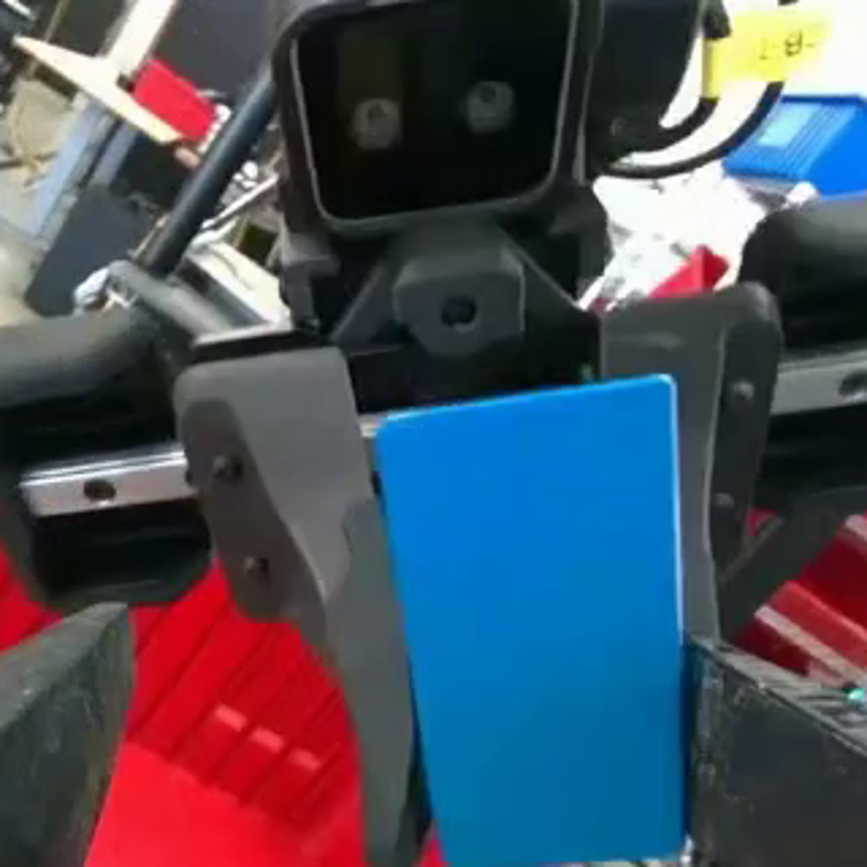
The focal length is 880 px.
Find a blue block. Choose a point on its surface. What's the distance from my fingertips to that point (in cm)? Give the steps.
Where the fingertips would meet: at (390, 645), depth ≈ 11.0 cm
Blue block: at (532, 478), depth ≈ 9.4 cm
Forward = object depth - fingertip depth = 9.4 - 11.0 = -1.6 cm
Right of the fingertips ≈ 1.4 cm
Down from the fingertips ≈ -2.0 cm
Distance = √(forward² + right² + down²) = √((-1.6)² + 1.4² + (-2.0)²) = 2.9 cm
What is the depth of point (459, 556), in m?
0.10
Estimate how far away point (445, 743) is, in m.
0.10
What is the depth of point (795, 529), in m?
0.63
